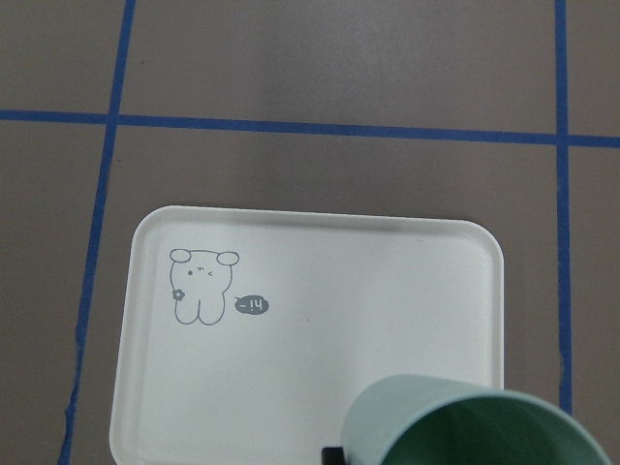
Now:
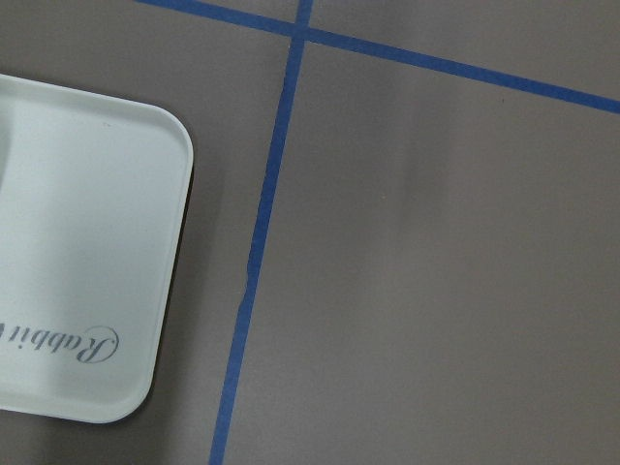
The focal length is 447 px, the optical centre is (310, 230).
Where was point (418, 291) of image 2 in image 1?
out of view
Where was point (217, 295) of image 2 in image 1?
[537, 377]
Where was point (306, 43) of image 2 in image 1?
[569, 147]
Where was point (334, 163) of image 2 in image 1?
[617, 244]
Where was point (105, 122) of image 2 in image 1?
[418, 239]
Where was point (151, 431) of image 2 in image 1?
out of view
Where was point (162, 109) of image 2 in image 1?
[469, 222]
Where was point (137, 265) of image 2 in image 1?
[464, 358]
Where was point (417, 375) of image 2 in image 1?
out of view
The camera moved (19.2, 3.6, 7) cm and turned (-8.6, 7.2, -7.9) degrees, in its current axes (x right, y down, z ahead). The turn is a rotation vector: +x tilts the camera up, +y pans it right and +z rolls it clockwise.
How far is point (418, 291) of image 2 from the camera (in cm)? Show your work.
In image 1: out of view, so can't triangulate
Estimated depth ~ 34.2 cm
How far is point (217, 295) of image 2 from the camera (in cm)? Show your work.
In image 1: (537, 377)
Lens distortion: small
Corrected for the turn = (537, 377) rotated by (8.6, -7.2, 7.9) degrees = (447, 324)
Parallax in x = 447 - 217 = 230 px
Pixels from centre = 447 - 310 = 137 px
Depth = (focal length * move right - pixels from centre * move ahead) / parallax = (447 * 19.2 - 137 * 7) / 230 = (8582.4 - 959) / 230 = 7623.4 / 230 = 33.1 cm
